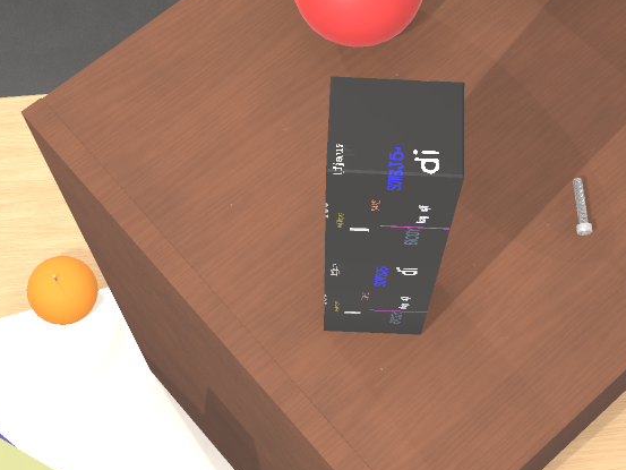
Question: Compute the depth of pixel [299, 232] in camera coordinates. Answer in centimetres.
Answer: 61.1 centimetres

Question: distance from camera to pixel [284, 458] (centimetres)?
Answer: 70.2 centimetres

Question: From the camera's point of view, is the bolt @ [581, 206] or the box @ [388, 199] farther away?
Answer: the bolt

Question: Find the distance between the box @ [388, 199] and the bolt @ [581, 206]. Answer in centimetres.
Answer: 20.6 centimetres

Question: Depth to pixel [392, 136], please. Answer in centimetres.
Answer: 41.8 centimetres

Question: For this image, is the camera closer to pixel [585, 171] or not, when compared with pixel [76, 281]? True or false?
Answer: true

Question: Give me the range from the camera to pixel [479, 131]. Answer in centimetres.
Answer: 63.1 centimetres

